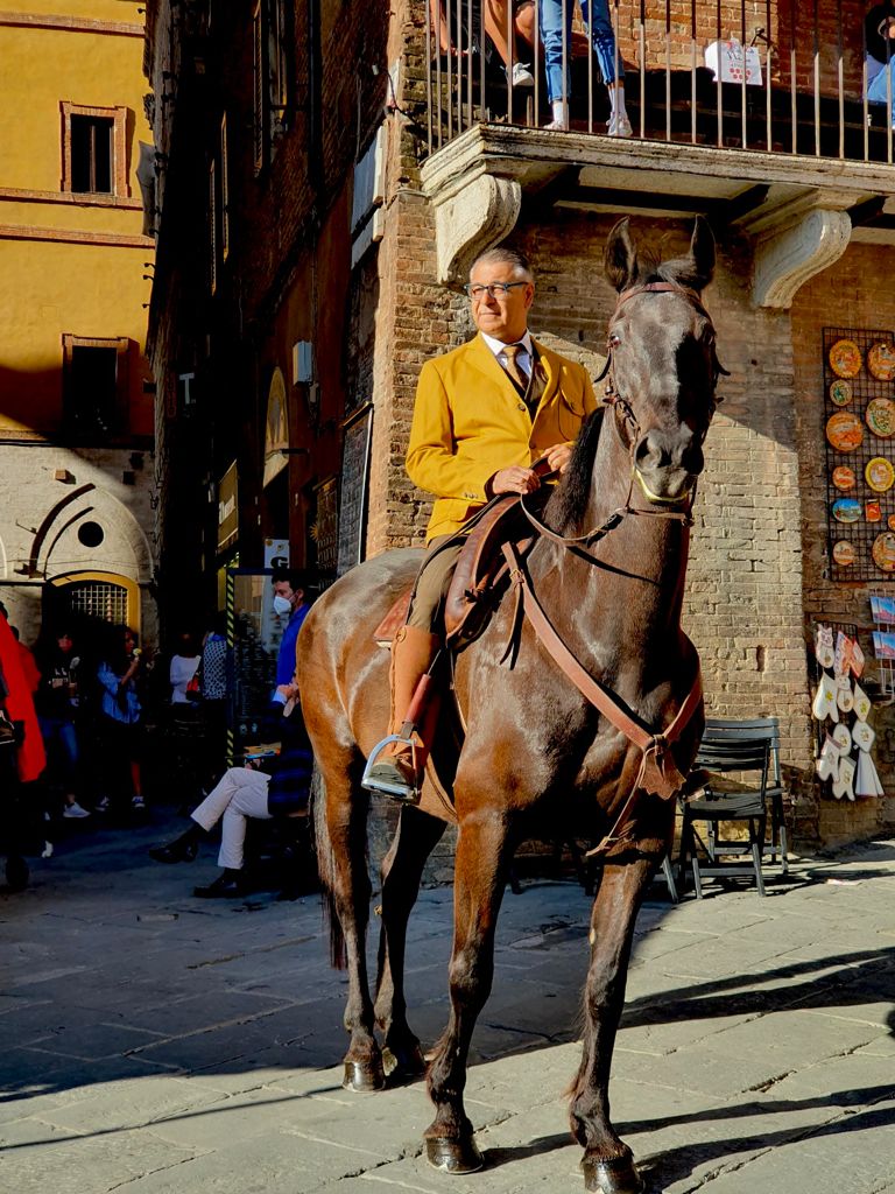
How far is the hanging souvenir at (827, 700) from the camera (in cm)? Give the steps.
Opposite edges: (823, 672), (823, 721)
True size: about 37.8 cm
Apparent size = 721 - 672 = 49 px
Focal length: about 1370 px
Distance from the camera = focal length * true size / apparent size = 1370 * 37.8 / 49 = 1056.9 cm
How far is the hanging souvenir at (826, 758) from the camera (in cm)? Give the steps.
Opposite edges: (834, 742), (820, 779)
True size: about 31.0 cm
Apparent size = sqrt((834 - 820)^2 + (779 - 742)^2) = 40 px
Distance from the camera = focal length * true size / apparent size = 1370 * 31.0 / 40 = 1061.8 cm
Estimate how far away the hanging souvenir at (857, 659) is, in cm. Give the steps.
Opposite edges: (857, 641), (857, 678)
True size: about 29.5 cm
Apparent size = 678 - 641 = 37 px
Distance from the camera = focal length * true size / apparent size = 1370 * 29.5 / 37 = 1092.3 cm
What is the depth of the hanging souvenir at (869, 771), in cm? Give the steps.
Opposite edges: (861, 749), (861, 798)
True size: about 37.9 cm
Apparent size = 798 - 749 = 49 px
Distance from the camera = focal length * true size / apparent size = 1370 * 37.9 / 49 = 1059.7 cm
